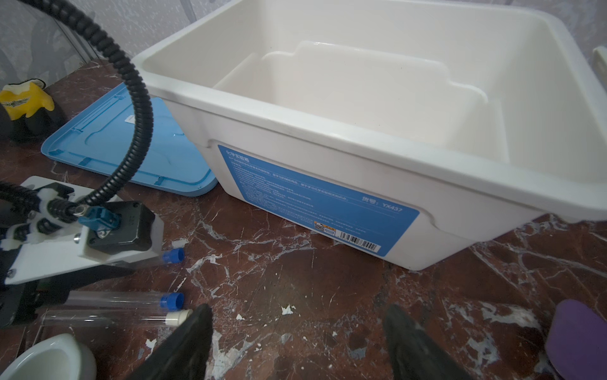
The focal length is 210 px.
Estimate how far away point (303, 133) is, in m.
0.126
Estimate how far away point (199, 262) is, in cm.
26.0
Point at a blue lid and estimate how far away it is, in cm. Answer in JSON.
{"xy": [171, 301], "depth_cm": 22.3}
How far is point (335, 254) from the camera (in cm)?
25.8
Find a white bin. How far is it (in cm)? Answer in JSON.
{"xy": [405, 124], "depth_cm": 31.9}
